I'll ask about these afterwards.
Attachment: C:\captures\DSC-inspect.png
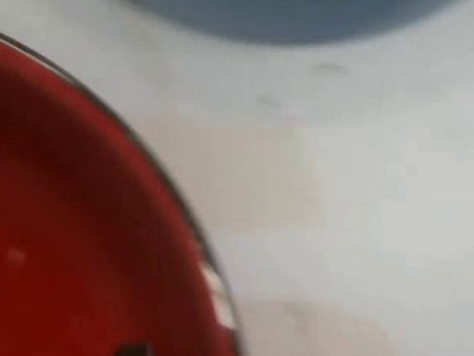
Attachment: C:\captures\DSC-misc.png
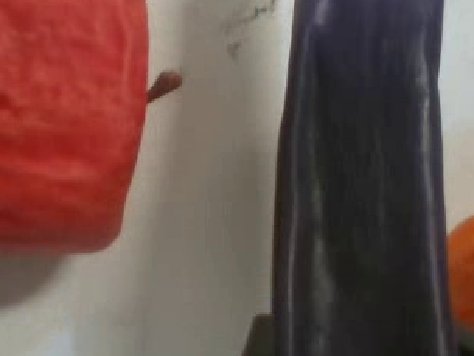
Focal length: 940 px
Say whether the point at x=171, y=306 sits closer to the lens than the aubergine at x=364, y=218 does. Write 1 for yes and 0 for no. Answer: 0
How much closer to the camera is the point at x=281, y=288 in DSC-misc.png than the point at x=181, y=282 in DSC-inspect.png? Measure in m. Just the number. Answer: 0.118
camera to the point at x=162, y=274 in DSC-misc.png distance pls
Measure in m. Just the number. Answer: 0.232
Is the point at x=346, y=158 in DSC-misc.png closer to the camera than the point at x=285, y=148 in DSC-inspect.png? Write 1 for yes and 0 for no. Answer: 1
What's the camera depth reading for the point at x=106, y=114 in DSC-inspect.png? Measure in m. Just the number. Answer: 0.271
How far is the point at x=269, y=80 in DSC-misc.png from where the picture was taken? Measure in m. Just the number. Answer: 0.248
